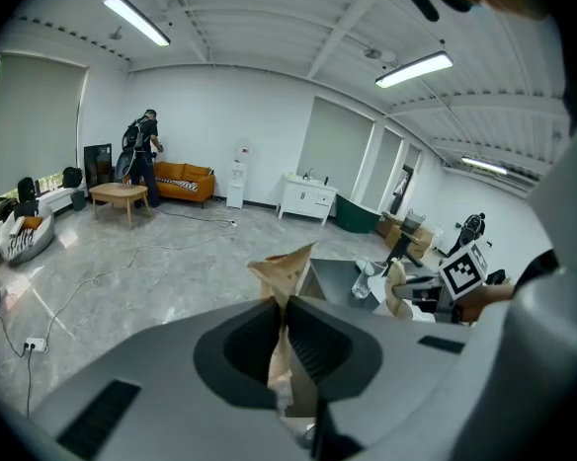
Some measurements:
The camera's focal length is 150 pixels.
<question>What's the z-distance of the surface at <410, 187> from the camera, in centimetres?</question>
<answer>around 352.5 cm</answer>
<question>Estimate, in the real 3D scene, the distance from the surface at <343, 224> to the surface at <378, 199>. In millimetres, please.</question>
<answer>around 1471 mm</answer>
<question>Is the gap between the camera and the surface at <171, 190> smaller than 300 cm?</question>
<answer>yes</answer>
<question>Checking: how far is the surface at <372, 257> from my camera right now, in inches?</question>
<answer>around 92.2 in</answer>
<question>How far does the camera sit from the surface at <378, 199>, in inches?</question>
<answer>around 141.5 in</answer>
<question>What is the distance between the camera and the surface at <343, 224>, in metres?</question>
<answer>around 3.120 m</answer>
